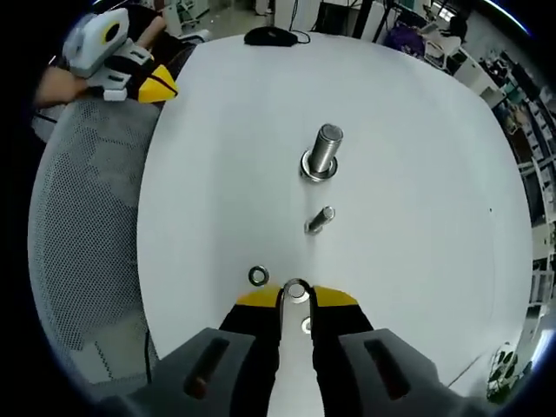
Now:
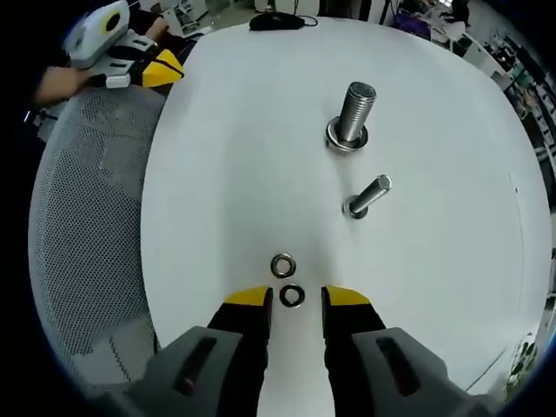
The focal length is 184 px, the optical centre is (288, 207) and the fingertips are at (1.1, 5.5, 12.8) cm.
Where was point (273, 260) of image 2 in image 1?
[250, 270]
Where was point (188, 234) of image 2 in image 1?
[180, 244]
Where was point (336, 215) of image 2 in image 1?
[301, 233]
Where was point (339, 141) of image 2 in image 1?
[311, 171]
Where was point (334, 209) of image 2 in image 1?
[300, 229]
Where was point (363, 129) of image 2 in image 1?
[334, 159]
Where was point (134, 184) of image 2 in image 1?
[130, 192]
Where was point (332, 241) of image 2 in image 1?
[296, 255]
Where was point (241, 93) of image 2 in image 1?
[230, 115]
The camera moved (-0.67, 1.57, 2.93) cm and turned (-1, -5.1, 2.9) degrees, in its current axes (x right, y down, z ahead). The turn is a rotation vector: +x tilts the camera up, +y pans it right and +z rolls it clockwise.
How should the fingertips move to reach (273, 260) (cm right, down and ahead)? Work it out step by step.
In image 1: (250, 270)
Lens distortion: small
Without the rotation = (250, 270) rotated by (1, 5.1, -2.9) degrees = (270, 267)
Shift in y = 267 - 260 = 7 px, too small to triangulate
Estimated depth ≈ 13.5 cm
Right of the camera = (x - centre x) * depth / focal length = (273 - 288) * 13.5 / 184 = -1.1 cm
Down from the camera = (y - centre y) * depth / focal length = (260 - 207) * 13.5 / 184 = 3.9 cm
Offset = (right, down, depth) - fingertips = (-1.1, 3.9, 13.5) - (1.1, 5.5, 12.8) = (-2.2, -1.6, 0.7) cm
Is that point where the fingertips would close? maybe
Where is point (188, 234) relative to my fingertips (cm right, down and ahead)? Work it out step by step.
In image 1: (180, 244)
Lens distortion: too large to triangulate
Estimated depth ≈ 14.5 cm
Right of the camera ≈ -8.8 cm
Down from the camera ≈ 2.4 cm
Offset = (right, down, depth) - fingertips = (-8.8, 2.4, 14.5) - (1.1, 5.5, 12.8) = (-9.9, -3.1, 1.7) cm
Is that point where the fingertips would close? no
